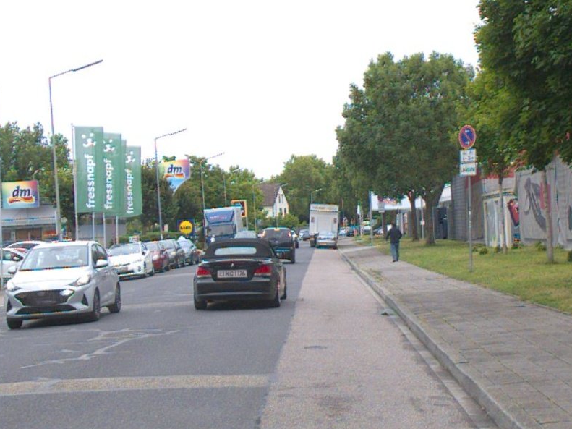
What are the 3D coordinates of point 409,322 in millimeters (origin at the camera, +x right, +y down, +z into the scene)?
(2040, 1693, 19165)

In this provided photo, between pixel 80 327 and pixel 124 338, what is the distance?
2.96 metres

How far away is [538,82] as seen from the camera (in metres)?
20.7

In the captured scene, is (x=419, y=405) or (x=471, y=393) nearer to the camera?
(x=419, y=405)

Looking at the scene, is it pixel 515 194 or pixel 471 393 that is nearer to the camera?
pixel 471 393

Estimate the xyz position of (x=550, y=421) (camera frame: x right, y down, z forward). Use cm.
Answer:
(192, 143, 842)

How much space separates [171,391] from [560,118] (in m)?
11.3

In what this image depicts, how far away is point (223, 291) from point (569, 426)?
48.4ft

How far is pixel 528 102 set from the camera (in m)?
20.4

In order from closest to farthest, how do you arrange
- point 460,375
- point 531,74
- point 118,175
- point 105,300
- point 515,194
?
point 460,375, point 531,74, point 105,300, point 515,194, point 118,175

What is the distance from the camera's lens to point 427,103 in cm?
6143

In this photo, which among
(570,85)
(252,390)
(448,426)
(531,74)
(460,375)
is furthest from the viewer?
(531,74)

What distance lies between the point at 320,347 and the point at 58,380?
388 centimetres

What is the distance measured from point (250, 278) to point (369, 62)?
1757 inches

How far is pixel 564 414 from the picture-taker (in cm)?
866

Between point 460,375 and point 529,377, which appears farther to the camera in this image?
point 460,375

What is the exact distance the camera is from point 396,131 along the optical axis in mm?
61811

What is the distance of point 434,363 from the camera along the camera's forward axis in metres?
13.6

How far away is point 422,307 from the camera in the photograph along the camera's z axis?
826 inches

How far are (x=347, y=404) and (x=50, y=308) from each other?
12548 millimetres

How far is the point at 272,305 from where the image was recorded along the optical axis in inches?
905

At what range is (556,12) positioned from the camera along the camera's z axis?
18.8 meters

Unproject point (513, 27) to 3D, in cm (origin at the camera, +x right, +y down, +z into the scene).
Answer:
(396, -310, 2023)
